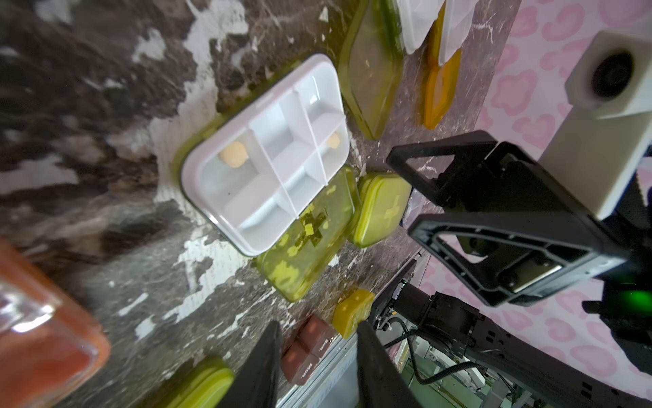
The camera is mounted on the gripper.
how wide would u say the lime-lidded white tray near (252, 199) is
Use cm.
To grasp the lime-lidded white tray near (252, 199), the gripper must open about 8.8 centimetres.

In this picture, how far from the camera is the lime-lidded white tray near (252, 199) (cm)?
From where the picture was taken, the lime-lidded white tray near (252, 199) is about 10.9 centimetres away.

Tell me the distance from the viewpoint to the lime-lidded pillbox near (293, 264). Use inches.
The lime-lidded pillbox near (293, 264) lies at roughly 7.1 inches from the camera.

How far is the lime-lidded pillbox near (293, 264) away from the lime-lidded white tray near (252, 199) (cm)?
The Euclidean distance from the lime-lidded pillbox near (293, 264) to the lime-lidded white tray near (252, 199) measures 8.7 centimetres.

